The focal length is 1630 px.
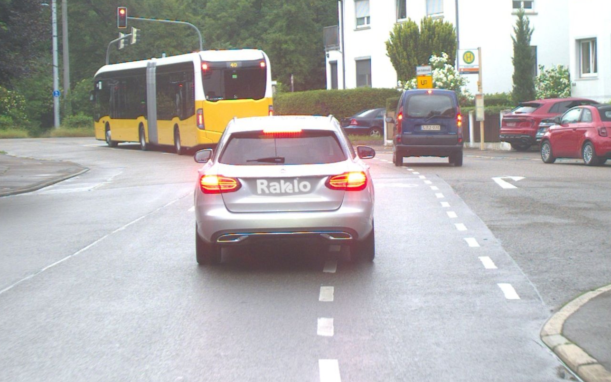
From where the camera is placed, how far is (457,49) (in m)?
61.5

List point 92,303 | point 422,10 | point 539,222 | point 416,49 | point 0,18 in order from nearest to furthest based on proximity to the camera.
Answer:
point 92,303
point 539,222
point 0,18
point 416,49
point 422,10

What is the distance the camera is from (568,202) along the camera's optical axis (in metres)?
25.0

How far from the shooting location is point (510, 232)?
19866mm

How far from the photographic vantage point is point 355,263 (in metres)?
14.9

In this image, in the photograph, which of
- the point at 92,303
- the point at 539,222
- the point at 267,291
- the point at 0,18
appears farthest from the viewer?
the point at 0,18

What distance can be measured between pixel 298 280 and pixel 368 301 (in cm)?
181

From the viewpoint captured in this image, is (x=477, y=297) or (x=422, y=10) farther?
(x=422, y=10)

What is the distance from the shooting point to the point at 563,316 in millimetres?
13189

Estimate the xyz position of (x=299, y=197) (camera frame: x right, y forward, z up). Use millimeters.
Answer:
(-57, 14913, -63)

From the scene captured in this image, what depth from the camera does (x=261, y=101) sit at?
170ft

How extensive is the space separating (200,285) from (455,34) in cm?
4723

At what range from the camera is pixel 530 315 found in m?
13.5

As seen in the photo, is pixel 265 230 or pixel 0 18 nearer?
pixel 265 230

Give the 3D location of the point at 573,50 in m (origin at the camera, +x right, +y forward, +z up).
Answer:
(11.47, 69.69, 5.98)

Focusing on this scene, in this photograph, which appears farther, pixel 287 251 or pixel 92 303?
pixel 287 251

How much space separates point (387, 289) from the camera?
48.3 feet

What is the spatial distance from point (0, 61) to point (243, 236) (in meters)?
22.2

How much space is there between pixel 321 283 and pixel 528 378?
4.89 m

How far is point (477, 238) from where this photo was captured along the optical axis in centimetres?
1922

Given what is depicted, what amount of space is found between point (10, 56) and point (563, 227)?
1991 centimetres

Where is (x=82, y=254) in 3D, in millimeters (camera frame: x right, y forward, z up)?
(-2466, 18031, -703)

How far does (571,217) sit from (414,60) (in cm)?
4005
